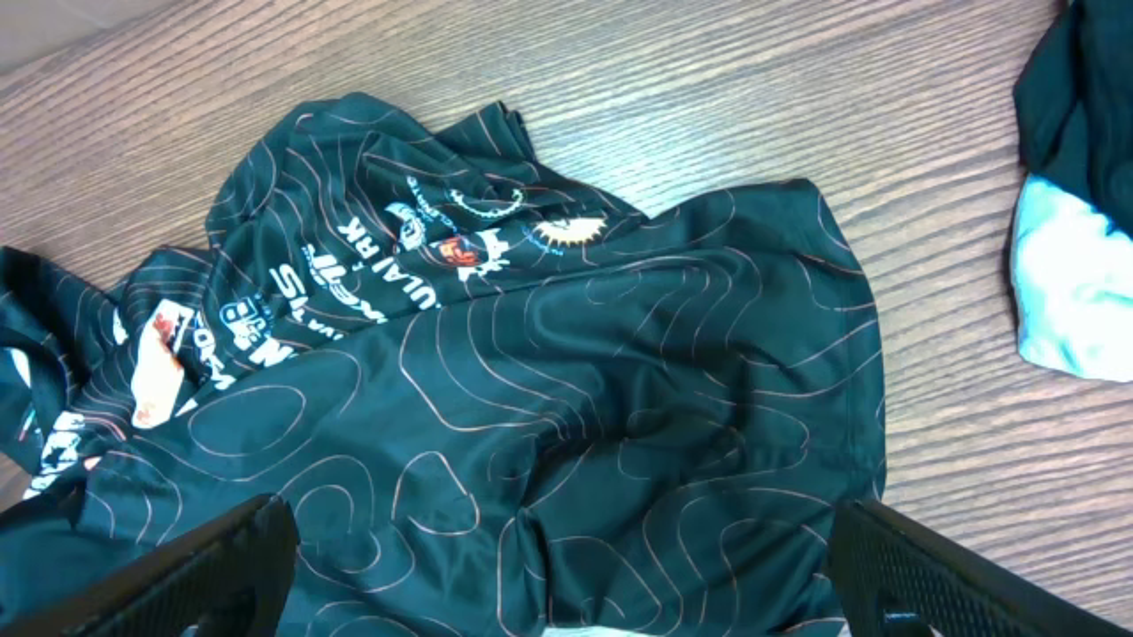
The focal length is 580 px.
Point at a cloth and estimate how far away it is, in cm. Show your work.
Position in the image: (1071, 257)
Opposite edges: (1072, 195), (1072, 374)
Span in the image = 374 − 195 = 179 px
Physical span ≈ 8.6 cm
Depth = focal length × physical span ÷ span in the image = 580 × 8.6 ÷ 179 = 27.9 cm
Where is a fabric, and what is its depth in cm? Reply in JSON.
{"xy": [540, 383], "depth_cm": 31.0}
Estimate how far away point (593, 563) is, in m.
0.293
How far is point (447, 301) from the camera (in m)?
0.317
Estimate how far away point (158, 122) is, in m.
0.364
